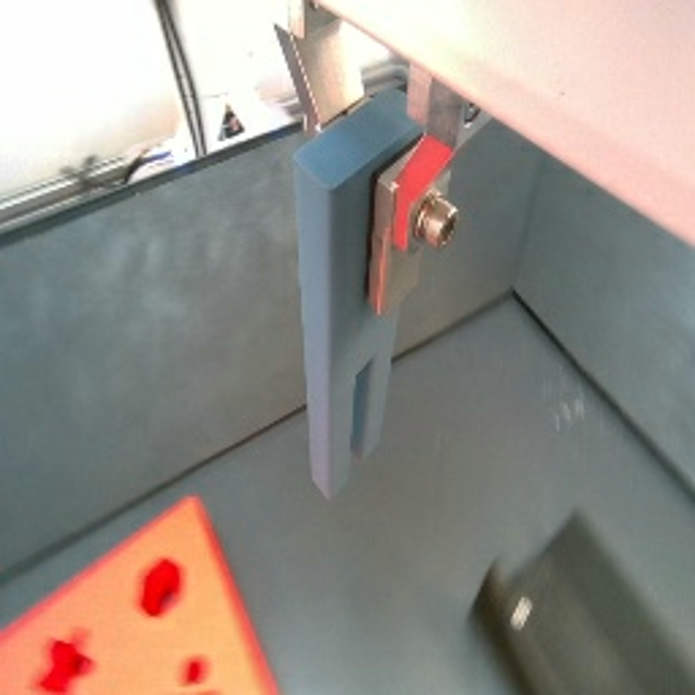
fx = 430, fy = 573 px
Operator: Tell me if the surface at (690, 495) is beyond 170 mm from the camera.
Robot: Yes.
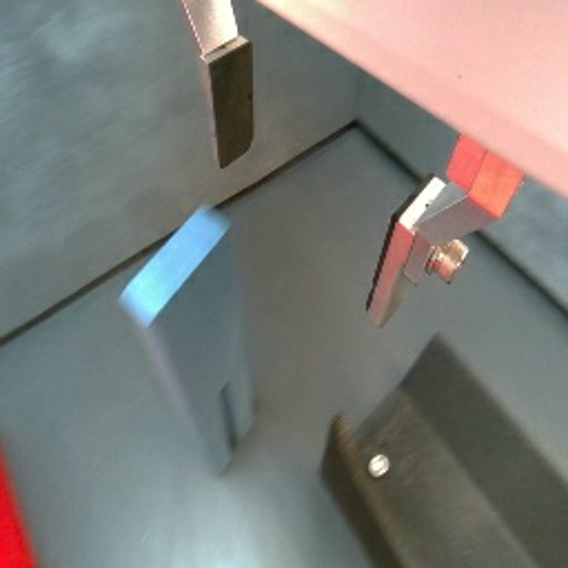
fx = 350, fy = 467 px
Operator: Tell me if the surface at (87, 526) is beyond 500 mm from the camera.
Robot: No.
